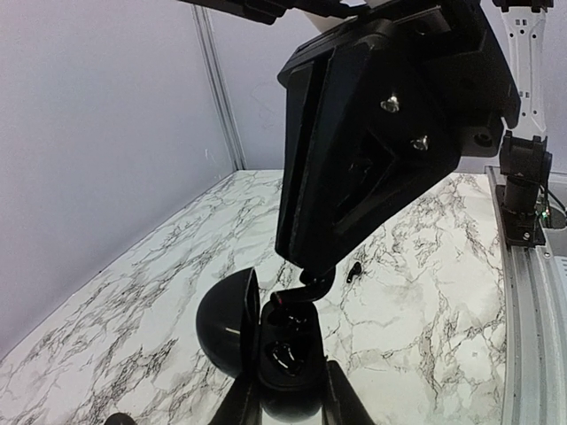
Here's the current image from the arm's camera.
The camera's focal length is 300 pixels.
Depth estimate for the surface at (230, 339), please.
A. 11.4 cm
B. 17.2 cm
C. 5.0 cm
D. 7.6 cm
D. 7.6 cm
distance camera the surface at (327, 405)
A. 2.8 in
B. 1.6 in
A. 2.8 in
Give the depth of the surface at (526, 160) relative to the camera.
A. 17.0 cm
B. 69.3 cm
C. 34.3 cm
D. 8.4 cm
C. 34.3 cm
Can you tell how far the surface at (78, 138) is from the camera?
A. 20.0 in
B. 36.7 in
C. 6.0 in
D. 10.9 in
A. 20.0 in
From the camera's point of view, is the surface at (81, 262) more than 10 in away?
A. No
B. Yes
B. Yes
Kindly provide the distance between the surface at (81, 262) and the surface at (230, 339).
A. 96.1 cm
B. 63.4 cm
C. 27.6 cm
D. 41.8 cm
B. 63.4 cm
